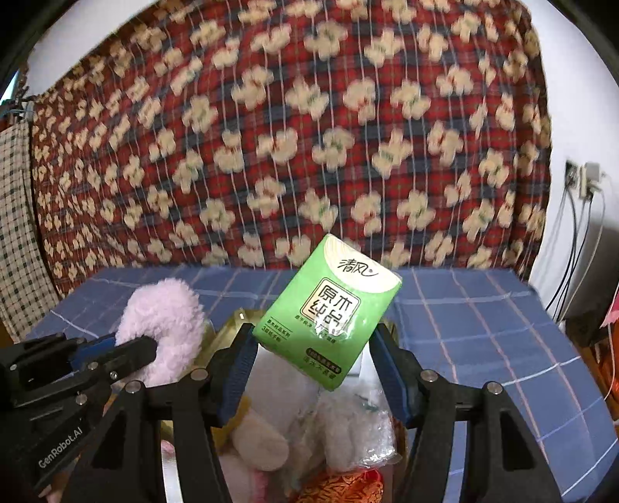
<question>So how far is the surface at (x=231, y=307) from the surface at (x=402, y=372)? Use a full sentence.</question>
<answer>A straight line from the surface at (x=231, y=307) to the surface at (x=402, y=372) would be 34.7 centimetres long.</answer>
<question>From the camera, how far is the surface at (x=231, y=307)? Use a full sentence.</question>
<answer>The surface at (x=231, y=307) is at a depth of 37.9 centimetres.</answer>
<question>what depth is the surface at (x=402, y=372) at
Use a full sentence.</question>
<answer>Seen from the camera, the surface at (x=402, y=372) lies at a depth of 7.7 centimetres.</answer>
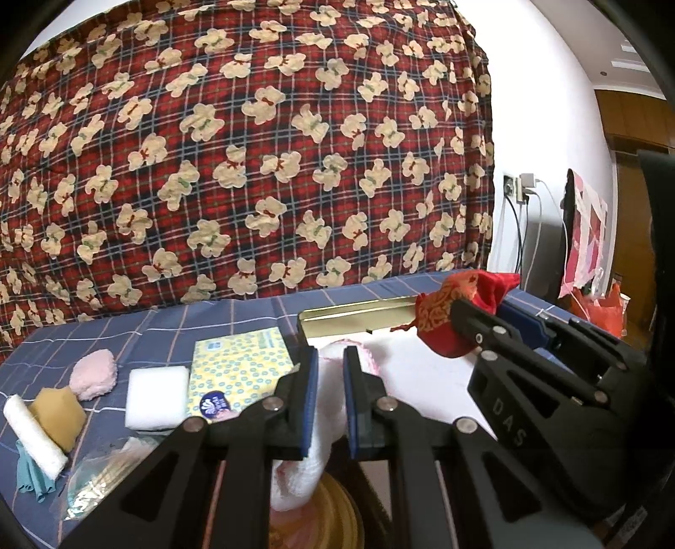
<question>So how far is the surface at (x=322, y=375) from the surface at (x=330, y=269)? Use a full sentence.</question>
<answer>A straight line from the surface at (x=322, y=375) to the surface at (x=330, y=269) would be 42.8 centimetres long.</answer>
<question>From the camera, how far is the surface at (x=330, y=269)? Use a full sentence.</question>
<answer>The surface at (x=330, y=269) is at a depth of 53.4 centimetres.</answer>
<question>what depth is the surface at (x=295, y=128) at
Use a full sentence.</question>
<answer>Seen from the camera, the surface at (x=295, y=128) lies at a depth of 39.8 centimetres.</answer>
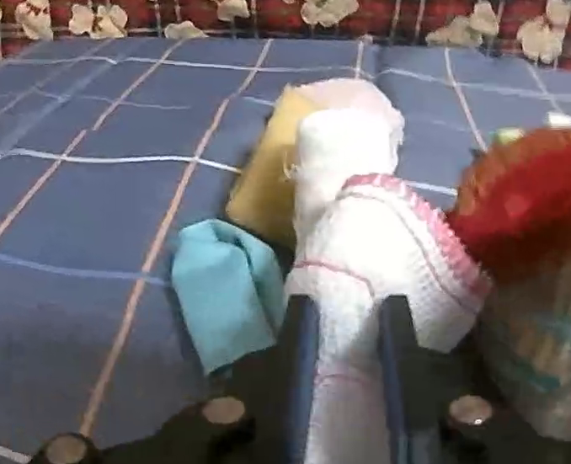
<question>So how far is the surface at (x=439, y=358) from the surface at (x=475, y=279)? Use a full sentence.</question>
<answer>A straight line from the surface at (x=439, y=358) to the surface at (x=475, y=279) would be 4.4 centimetres long.</answer>
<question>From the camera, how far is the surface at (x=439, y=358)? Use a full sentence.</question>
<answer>The surface at (x=439, y=358) is at a depth of 9.6 centimetres.</answer>
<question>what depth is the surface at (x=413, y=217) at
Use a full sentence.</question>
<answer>Seen from the camera, the surface at (x=413, y=217) lies at a depth of 13.0 centimetres.</answer>
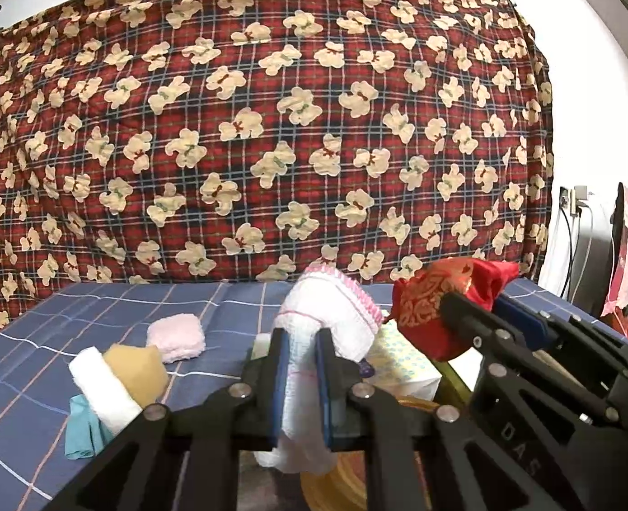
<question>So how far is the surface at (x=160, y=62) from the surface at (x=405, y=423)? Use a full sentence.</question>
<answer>A straight line from the surface at (x=160, y=62) to the surface at (x=405, y=423) would be 60.6 centimetres long.</answer>
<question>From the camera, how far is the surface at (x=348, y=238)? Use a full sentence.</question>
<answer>The surface at (x=348, y=238) is at a depth of 52.6 centimetres.</answer>
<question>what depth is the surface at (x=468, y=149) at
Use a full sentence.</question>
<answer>Seen from the camera, the surface at (x=468, y=149) lies at a depth of 52.5 centimetres.</answer>
